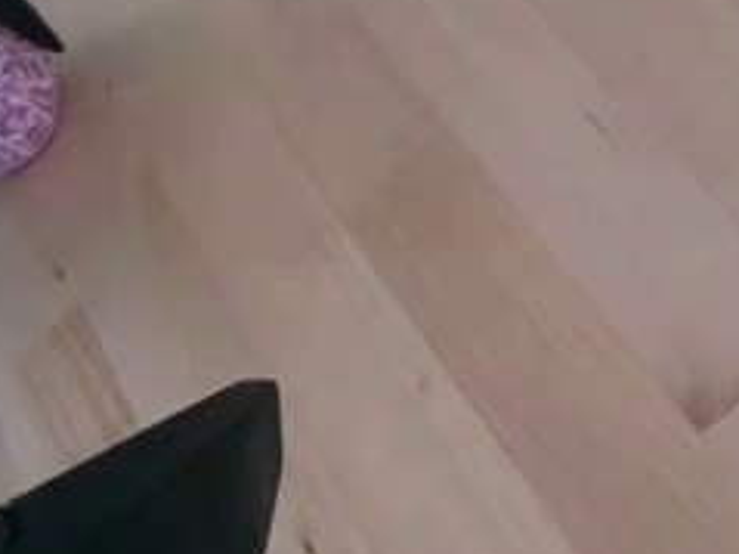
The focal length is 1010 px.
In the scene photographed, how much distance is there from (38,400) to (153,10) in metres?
0.15

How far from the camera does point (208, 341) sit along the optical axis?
34.6cm

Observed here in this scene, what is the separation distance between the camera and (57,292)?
382 mm

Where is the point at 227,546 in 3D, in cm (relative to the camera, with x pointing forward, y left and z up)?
(9.4, 1.2, -2.4)

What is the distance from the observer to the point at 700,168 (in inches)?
11.39

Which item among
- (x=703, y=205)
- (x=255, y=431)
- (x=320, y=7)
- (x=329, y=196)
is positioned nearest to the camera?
(x=255, y=431)

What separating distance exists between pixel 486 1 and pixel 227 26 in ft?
0.34

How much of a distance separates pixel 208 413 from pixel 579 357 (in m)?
0.20

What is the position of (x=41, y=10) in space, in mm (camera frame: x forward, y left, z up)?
(435, 132, 110)

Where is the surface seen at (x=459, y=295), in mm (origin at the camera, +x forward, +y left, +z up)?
(311, -29, -6)

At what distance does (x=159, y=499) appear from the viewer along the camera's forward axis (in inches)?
3.19

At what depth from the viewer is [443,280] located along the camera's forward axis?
314 millimetres

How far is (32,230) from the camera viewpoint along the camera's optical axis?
0.40m

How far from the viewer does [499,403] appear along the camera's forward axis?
0.29 meters

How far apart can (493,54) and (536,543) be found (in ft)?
0.52

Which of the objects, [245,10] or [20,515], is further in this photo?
[245,10]

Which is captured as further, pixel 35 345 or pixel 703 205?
pixel 35 345

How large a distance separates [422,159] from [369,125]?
0.03 metres

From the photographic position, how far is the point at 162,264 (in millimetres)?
365

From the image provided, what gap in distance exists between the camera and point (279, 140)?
360 mm

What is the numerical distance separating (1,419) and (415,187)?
6.64 inches

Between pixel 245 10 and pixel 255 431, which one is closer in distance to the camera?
pixel 255 431

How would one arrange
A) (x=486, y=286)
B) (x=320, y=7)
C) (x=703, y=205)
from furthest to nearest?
(x=320, y=7)
(x=486, y=286)
(x=703, y=205)
